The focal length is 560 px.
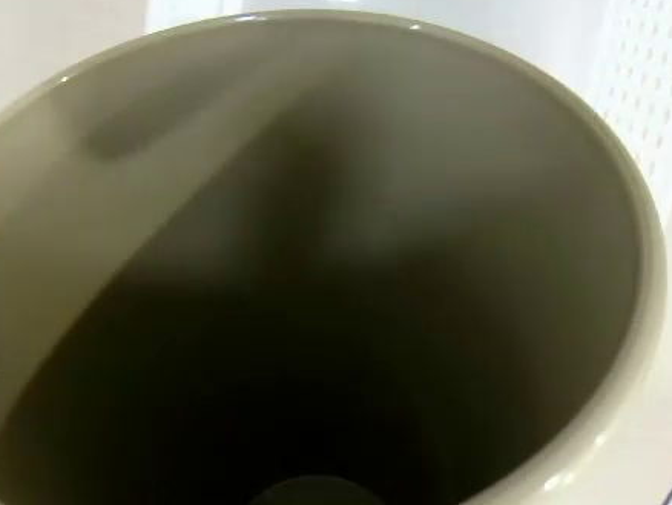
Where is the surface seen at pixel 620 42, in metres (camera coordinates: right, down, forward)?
(0.157, -0.118, 0.265)

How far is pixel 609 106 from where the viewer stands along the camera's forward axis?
0.28 m

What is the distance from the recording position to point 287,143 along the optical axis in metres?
0.10

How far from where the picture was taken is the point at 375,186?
0.351 ft

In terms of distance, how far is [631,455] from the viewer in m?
0.36

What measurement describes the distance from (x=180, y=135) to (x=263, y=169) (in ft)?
0.06

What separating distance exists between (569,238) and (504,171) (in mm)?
17

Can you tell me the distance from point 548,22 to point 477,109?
0.22m

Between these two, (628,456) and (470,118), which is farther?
(628,456)

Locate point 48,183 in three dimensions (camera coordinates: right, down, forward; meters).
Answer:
(-0.049, -0.013, 0.086)

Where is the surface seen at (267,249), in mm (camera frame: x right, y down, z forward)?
(-14, -1, 118)

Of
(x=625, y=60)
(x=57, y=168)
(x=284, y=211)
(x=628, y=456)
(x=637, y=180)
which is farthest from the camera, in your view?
(x=628, y=456)

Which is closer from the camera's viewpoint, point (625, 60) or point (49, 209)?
point (49, 209)

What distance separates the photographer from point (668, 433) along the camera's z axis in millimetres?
356

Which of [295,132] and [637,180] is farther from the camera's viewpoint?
[295,132]

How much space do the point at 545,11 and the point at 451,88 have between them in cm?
21.6

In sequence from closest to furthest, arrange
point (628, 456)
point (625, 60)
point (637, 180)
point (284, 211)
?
1. point (637, 180)
2. point (284, 211)
3. point (625, 60)
4. point (628, 456)

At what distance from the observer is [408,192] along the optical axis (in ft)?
0.34

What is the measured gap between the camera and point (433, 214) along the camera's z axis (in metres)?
0.10

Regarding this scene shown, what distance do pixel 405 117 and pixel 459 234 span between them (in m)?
0.02

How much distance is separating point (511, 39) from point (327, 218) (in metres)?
0.20

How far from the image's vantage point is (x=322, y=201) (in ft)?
0.37

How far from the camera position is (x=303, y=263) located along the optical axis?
0.12 metres
